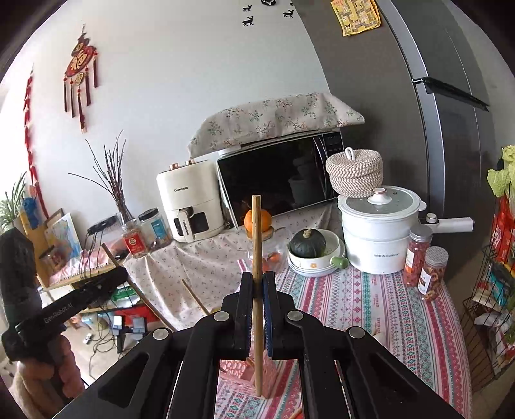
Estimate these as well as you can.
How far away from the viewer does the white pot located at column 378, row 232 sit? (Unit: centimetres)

Around 38.3 centimetres.

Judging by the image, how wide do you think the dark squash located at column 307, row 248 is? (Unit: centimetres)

Around 10.5 centimetres.

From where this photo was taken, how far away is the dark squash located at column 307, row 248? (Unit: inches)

Around 20.0 inches.

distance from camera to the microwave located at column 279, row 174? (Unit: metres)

Around 0.637 metres.

